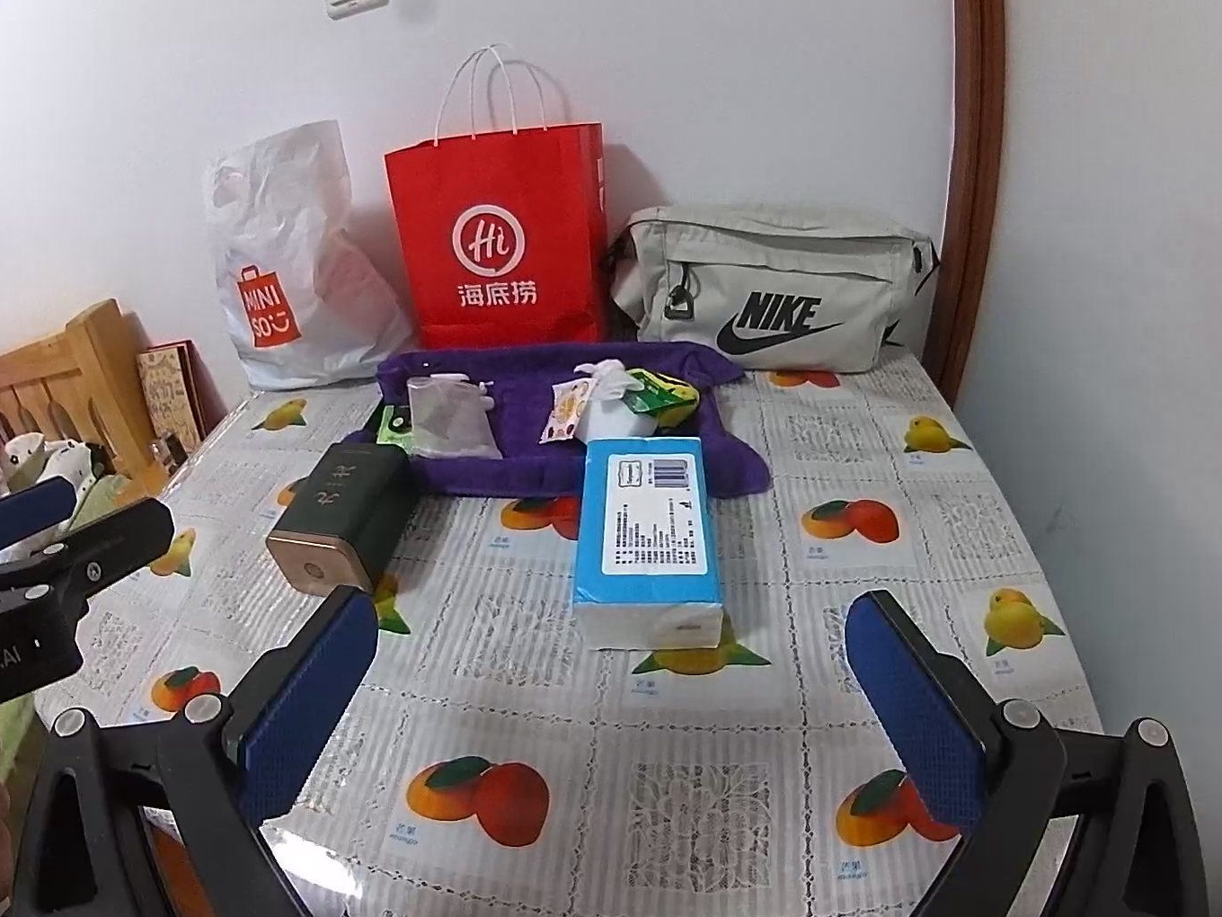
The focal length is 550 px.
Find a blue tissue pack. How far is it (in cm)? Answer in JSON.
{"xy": [648, 582], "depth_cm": 32.0}
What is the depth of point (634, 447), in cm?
42.2
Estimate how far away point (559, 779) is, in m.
0.271
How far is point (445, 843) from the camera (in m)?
0.232
